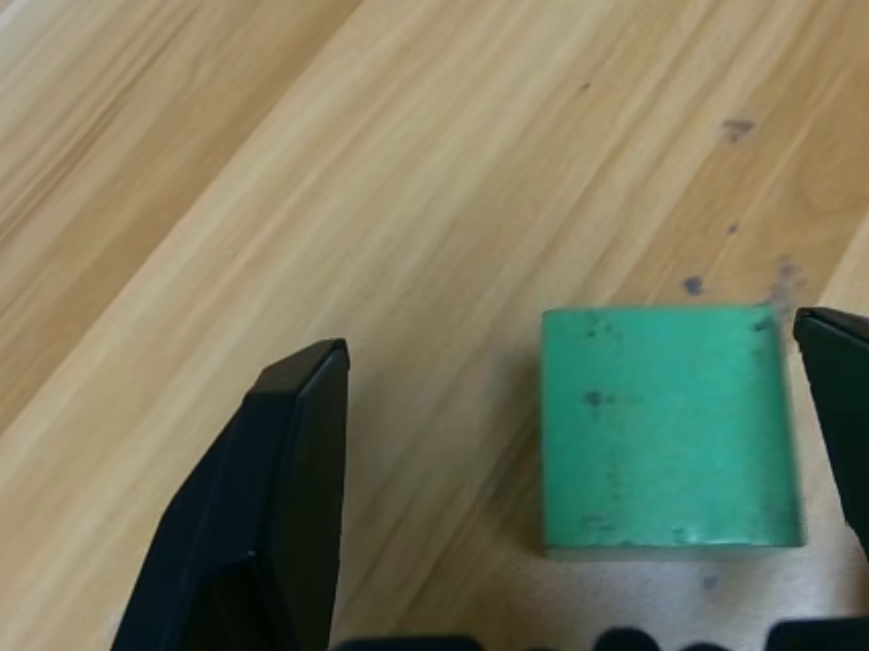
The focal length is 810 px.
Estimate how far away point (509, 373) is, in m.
0.178
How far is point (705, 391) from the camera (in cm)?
13.1
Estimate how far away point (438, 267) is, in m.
0.188
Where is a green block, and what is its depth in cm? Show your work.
Position in the image: (668, 432)
Edge pixels: (544, 432), (790, 427)
Size in pixels = sqrt((790 - 544)^2 + (432 - 427)^2) = 246 px
Actual size: about 3.9 cm
Depth = focal length * actual size / size in pixels = 810 * 3.9 / 246 = 12.8 cm
